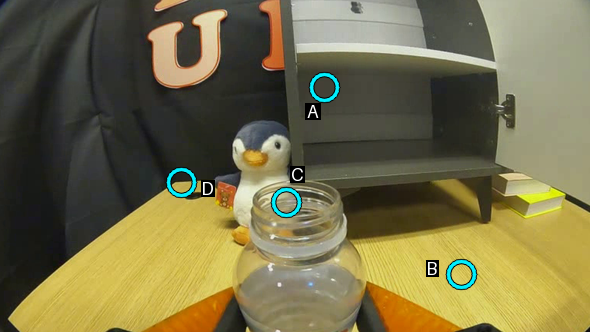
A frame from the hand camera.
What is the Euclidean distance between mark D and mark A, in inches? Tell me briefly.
Roughly 25.0 inches.
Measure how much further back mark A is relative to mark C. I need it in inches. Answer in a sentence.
Depth difference is 16.9 inches.
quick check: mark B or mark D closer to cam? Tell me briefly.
Going with mark B.
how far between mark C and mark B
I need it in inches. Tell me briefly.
Around 12.8 inches, point to point.
